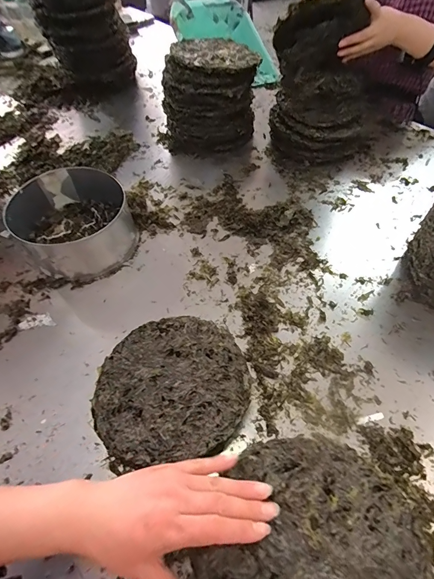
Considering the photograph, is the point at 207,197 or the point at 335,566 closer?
the point at 335,566

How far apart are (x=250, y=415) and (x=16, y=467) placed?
0.297 meters

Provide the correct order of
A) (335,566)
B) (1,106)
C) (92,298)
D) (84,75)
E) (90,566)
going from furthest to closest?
(1,106)
(84,75)
(92,298)
(90,566)
(335,566)

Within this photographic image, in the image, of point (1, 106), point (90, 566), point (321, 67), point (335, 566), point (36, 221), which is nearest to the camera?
point (335, 566)

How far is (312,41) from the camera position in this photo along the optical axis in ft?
2.207

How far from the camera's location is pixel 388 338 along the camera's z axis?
0.505m

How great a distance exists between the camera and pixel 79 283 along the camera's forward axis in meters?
0.606

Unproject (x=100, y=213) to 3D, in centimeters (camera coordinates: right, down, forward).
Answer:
(-22.0, -14.5, 66.9)

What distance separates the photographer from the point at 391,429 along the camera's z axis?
0.427 meters

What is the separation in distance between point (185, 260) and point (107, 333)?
184 millimetres

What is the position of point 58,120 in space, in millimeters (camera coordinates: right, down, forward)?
(-405, -438, 918)

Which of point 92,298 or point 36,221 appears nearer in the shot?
point 92,298

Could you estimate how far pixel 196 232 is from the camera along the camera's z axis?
0.660m

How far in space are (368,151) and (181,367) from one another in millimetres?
696

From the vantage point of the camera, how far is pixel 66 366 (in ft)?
1.670

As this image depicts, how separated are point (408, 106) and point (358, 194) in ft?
1.595

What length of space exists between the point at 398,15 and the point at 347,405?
817 millimetres

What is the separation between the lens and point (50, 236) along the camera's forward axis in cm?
61.8

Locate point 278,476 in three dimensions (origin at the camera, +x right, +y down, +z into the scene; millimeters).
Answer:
(59, 175, 310)

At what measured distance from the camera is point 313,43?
2.223ft

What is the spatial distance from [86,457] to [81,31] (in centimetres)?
96.6

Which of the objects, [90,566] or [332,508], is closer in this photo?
[332,508]

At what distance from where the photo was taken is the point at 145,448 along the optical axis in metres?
0.416
